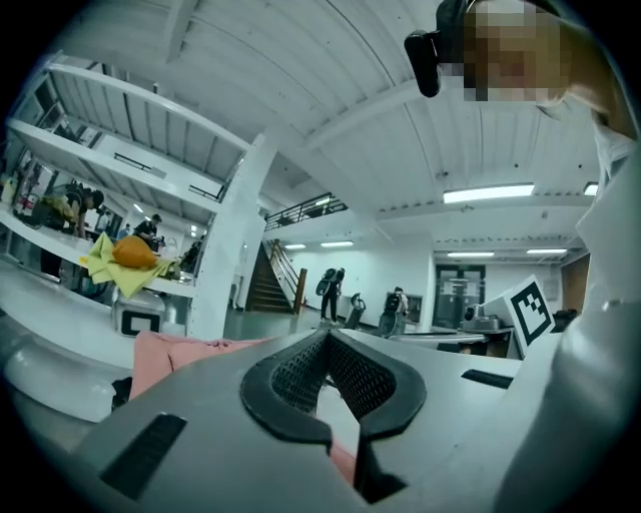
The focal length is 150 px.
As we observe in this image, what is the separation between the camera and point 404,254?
352.1cm

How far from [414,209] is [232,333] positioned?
12.076ft

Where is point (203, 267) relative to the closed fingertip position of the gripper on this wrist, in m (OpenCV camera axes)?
(-0.579, 0.000, 0.496)

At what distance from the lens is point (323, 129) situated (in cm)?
142.3

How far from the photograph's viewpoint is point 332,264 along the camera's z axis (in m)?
4.61

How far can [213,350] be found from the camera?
0.45 m

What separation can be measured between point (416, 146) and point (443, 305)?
4390 millimetres

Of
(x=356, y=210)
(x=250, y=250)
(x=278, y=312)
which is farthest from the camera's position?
(x=278, y=312)

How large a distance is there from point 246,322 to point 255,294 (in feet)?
3.05

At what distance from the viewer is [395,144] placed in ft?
4.84

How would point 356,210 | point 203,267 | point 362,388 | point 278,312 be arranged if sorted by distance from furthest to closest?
point 278,312, point 356,210, point 203,267, point 362,388

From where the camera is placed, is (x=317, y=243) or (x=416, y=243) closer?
(x=416, y=243)

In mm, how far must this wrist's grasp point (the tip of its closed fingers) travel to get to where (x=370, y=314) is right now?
3922

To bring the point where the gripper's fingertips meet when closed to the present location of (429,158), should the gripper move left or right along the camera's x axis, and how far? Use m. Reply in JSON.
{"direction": "right", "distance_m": 1.312}

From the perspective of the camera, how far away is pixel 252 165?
3.865ft

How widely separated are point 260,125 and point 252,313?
328.6 centimetres

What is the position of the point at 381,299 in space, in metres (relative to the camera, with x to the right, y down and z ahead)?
(1.405, 1.078, 3.552)

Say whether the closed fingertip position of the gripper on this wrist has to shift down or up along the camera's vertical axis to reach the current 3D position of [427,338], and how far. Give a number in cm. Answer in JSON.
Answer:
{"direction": "down", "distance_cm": 3.1}

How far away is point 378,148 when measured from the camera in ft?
5.24

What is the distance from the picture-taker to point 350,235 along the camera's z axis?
4407 mm

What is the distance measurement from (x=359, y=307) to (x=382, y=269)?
2.50 m

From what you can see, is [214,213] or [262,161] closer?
[214,213]

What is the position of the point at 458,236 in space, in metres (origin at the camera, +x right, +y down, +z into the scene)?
(3.316, -0.467, 3.025)

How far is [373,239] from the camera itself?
410.9 cm

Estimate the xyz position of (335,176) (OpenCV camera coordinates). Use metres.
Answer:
(0.159, -1.191, 2.126)

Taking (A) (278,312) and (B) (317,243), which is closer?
(A) (278,312)

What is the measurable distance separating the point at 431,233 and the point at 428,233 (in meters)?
0.09
